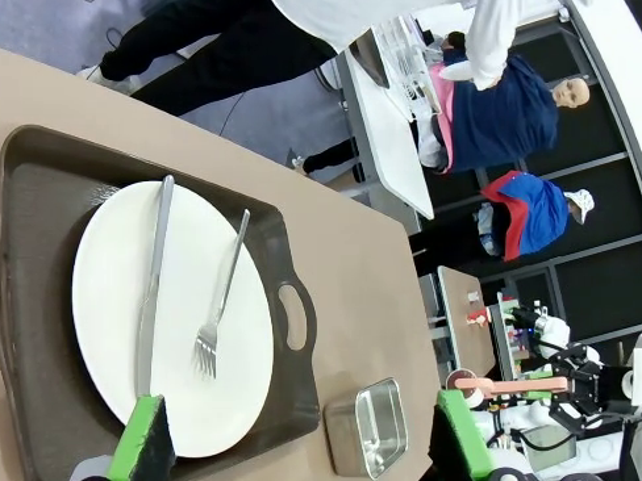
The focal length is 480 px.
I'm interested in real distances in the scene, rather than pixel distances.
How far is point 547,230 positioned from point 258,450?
9.899 ft

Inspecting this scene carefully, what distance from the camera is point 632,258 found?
12.710 feet

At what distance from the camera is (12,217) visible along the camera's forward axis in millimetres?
303

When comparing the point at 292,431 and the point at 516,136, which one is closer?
the point at 292,431

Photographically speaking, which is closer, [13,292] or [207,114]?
[13,292]

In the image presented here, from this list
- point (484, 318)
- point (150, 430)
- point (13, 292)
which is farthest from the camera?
point (484, 318)

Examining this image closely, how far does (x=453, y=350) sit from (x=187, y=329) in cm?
177.3

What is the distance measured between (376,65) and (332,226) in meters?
0.89

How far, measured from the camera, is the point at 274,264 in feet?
1.98

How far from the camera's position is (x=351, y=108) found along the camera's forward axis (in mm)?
1324

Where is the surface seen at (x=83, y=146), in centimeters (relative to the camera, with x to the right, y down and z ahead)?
(-19.5, -8.1, 35.8)

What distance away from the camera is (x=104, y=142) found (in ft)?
1.36

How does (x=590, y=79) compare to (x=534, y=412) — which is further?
(x=590, y=79)

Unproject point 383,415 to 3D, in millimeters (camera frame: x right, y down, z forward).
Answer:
(105, 286, 742)

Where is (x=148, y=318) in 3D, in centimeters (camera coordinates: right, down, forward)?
(-14.5, 6.5, 37.9)

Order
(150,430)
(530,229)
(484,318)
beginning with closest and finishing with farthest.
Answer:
(150,430) < (484,318) < (530,229)

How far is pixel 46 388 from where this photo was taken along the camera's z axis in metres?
0.29

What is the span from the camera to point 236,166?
606mm

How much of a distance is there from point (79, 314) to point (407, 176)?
50.99 inches

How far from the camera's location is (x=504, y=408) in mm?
2108

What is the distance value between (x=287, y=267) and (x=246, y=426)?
0.23m

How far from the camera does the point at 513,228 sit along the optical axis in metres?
3.02

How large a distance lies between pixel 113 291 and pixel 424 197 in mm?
1421
